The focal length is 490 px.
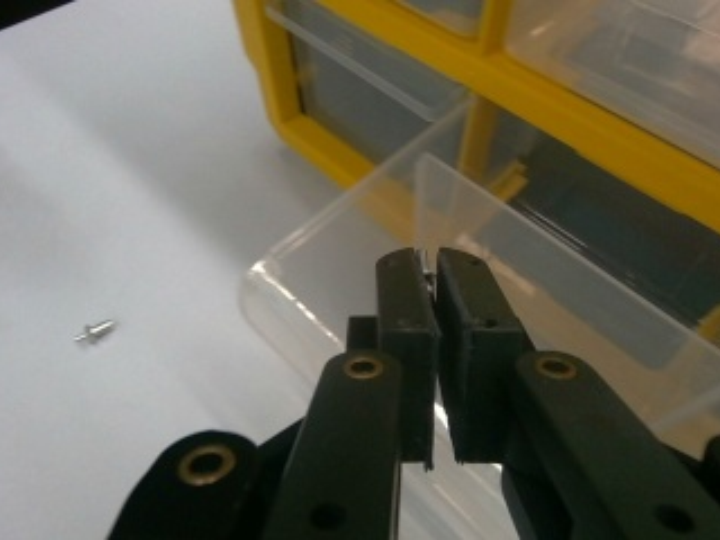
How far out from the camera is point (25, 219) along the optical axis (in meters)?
0.286

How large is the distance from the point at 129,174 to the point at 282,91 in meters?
0.110

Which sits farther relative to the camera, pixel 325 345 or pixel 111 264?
pixel 111 264

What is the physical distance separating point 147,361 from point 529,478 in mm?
208

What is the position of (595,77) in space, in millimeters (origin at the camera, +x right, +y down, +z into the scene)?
(70, -57, 141)

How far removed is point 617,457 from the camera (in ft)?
0.177

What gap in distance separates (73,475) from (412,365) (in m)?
0.197

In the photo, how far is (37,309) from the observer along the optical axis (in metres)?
0.254

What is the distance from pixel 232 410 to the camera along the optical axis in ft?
0.727

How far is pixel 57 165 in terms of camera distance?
308 mm

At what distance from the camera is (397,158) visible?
0.158m

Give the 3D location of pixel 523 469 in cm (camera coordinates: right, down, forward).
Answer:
(2.5, 3.1, 7.4)

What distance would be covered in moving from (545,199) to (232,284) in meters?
0.171

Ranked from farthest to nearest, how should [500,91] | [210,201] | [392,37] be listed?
[210,201], [392,37], [500,91]

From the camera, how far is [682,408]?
14.4 cm

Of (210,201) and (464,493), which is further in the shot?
(210,201)

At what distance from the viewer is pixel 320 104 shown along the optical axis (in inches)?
10.84

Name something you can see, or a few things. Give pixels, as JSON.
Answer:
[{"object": "clear drawer", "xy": [536, 293]}]
